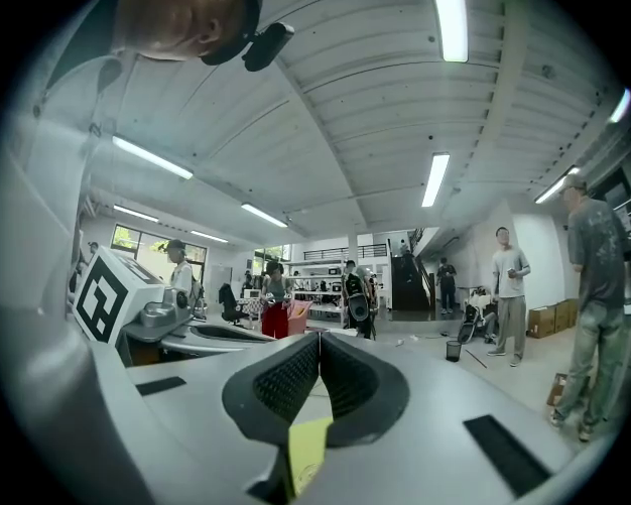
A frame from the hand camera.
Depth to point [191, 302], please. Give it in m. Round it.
1.3 m.
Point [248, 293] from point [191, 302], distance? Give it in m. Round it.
3.0 m.
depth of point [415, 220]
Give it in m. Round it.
3.6 m.
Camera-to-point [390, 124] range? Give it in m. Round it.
1.4 m.
